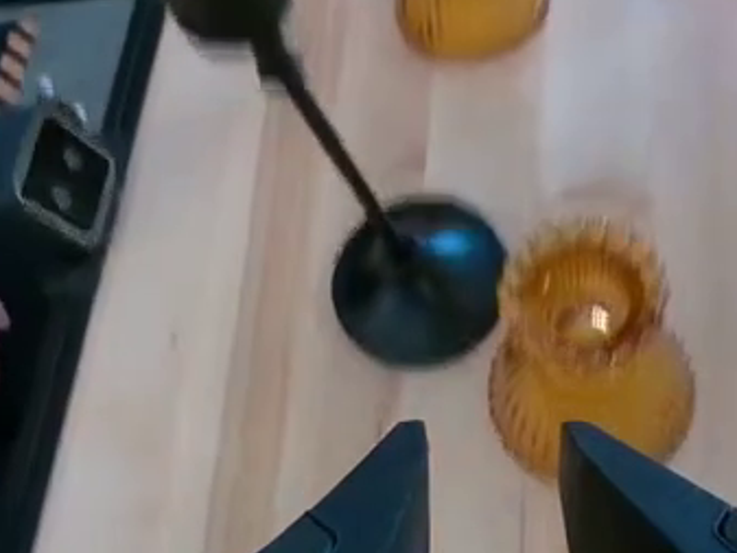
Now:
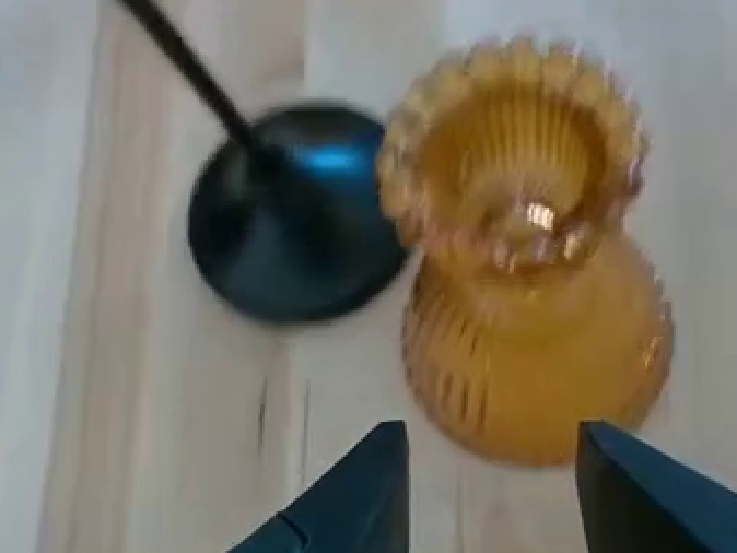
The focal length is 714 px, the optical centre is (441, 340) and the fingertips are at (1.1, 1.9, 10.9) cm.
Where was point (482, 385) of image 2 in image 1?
[548, 430]
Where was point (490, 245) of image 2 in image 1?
[565, 350]
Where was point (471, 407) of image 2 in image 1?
[538, 444]
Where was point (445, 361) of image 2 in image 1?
[521, 409]
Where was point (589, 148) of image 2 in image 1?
[632, 291]
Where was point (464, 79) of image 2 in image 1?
[554, 243]
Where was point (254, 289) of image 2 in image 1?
[379, 336]
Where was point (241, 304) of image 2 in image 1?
[369, 347]
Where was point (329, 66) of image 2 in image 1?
[444, 168]
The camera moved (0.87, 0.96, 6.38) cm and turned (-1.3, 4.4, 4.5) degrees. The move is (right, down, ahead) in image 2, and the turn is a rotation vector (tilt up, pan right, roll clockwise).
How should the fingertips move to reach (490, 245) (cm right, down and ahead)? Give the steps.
Same point in image 1: (565, 350)
Lens distortion: small
Without the rotation = (565, 350) rotated by (1.3, -4.4, -4.5) degrees = (509, 326)
Parallax in y = 326 − 245 = 81 px
Pixels from centre = 326 − 340 = -14 px
Depth = (focal length × move down − pixels from centre × move ahead) ÷ parallax = (714 × 0.96 − (-14) × 6.38) ÷ 81 = (685.44 − (-89.32)) ÷ 81 = 774.76 ÷ 81 = 9.6 cm
Right of the camera = (x − centre x) × depth ÷ focal length = (490 − 441) × 9.6 ÷ 714 = 0.7 cm
Down from the camera = (y − centre y) × depth ÷ focal length = (245 − 340) × 9.6 ÷ 714 = -1.3 cm
From the fingertips = (right, down, depth) − fingertips = (0.7, -1.3, 9.6) − (1.1, 1.9, 10.9) = (-0.4, -3.2, -1.3) cm
If I closed now, would that point be between the fingertips? no
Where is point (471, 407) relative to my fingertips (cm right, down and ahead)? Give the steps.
Same point in image 1: (538, 444)
Lens distortion: small
Without the rotation = (538, 444) rotated by (1.3, -4.4, -4.5) degrees = (490, 421)
Parallax in x = 490 − 471 = 19 px
Pixels from centre = 490 − 441 = 49 px
Depth = (focal length × move right − pixels from centre × move ahead) ÷ parallax = (714 × 0.87 − 49 × 6.38) ÷ 19 = (621.18 − 312.62) ÷ 19 = 308.56 ÷ 19 = 16.2 cm
Right of the camera = (x − centre x) × depth ÷ focal length = (471 − 441) × 16.2 ÷ 714 = 0.7 cm
Down from the camera = (y − centre y) × depth ÷ focal length = (407 − 340) × 16.2 ÷ 714 = 1.5 cm
From the fingertips = (right, down, depth) − fingertips = (0.7, 1.5, 16.2) − (1.1, 1.9, 10.9) = (-0.4, -0.4, 5.3) cm
If I closed now, would that point be between the fingertips? no
